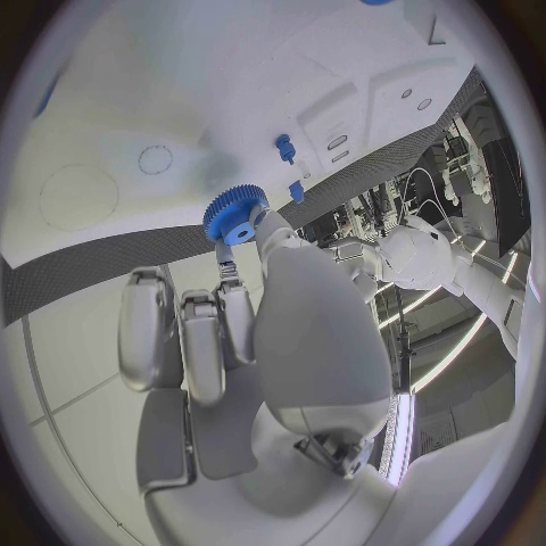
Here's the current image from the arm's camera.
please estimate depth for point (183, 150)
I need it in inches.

Approximately 3.3 in.

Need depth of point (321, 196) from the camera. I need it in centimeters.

Around 36.3 cm.

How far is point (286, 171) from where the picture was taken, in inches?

I'd say 7.0 in.

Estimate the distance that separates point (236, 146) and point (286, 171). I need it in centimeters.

Estimated: 9.0 cm.

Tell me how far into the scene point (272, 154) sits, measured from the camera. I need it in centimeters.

It's 13.6 cm away.

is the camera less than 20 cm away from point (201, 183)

Yes

